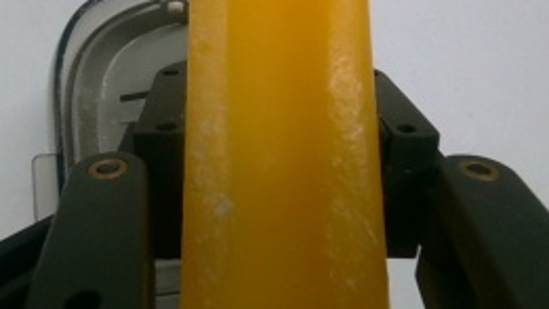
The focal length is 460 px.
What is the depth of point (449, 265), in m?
0.07
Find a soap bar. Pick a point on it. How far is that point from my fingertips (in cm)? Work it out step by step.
Where the fingertips would meet: pixel (258, 89), depth: about 10.8 cm
Soap bar: pixel (285, 295), depth: about 6.9 cm
Forward = object depth - fingertip depth = 6.9 - 10.8 = -3.9 cm
Right of the fingertips: about 0.2 cm
Down from the fingertips: about 3.3 cm
Straight-line distance = sqrt(forward^2 + right^2 + down^2) = sqrt((-3.9)^2 + 0.2^2 + 3.3^2) = 5.1 cm
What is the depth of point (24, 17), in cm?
18.4
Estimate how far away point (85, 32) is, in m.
0.15
